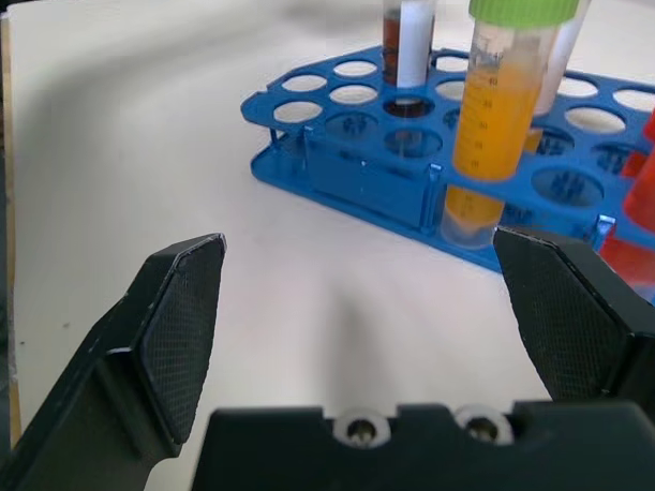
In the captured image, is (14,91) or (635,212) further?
(14,91)

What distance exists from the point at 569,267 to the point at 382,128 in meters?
0.158

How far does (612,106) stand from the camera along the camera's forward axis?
0.754 ft

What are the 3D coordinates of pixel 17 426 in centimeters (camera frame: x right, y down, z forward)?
(-12.4, 7.2, 16.6)

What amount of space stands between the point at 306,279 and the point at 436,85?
14.4 centimetres

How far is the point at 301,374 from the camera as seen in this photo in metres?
0.169

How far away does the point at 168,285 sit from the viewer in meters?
0.071

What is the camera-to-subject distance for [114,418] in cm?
6.1

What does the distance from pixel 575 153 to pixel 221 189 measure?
0.190 metres

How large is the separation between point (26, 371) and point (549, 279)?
20.3cm

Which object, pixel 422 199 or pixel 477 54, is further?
pixel 422 199

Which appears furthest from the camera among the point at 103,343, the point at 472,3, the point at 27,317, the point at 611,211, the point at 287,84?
the point at 287,84

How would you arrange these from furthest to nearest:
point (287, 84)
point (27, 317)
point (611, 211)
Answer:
point (287, 84) > point (27, 317) > point (611, 211)

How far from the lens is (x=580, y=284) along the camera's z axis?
7.2 cm

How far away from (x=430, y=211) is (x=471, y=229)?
0.021 metres

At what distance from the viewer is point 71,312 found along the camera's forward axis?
0.197 metres

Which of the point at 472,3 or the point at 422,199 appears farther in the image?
the point at 422,199

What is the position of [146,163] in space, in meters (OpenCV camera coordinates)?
(-0.122, -0.055, 0.282)

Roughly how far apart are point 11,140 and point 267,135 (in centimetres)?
19.9

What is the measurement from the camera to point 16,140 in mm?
314

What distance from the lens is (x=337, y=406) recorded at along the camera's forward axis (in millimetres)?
159

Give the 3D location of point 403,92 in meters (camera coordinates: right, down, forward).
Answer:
(0.044, -0.089, 0.246)

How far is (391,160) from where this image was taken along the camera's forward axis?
0.200m
